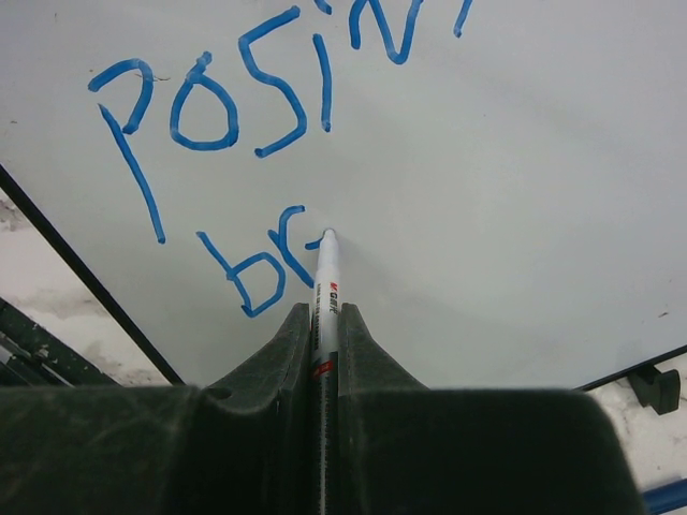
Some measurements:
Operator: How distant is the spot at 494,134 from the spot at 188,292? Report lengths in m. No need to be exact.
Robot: My estimate is 0.16 m.
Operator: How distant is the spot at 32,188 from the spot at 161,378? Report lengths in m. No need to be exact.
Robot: My estimate is 0.21 m.
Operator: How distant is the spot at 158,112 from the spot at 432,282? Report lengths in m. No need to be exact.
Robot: My estimate is 0.15 m.
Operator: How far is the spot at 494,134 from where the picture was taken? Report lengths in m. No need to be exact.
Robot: Estimated at 0.18 m.
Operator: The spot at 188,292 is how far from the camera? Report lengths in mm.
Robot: Somewhere near 199 mm.
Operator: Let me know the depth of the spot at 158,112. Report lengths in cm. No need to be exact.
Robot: It's about 16 cm away.
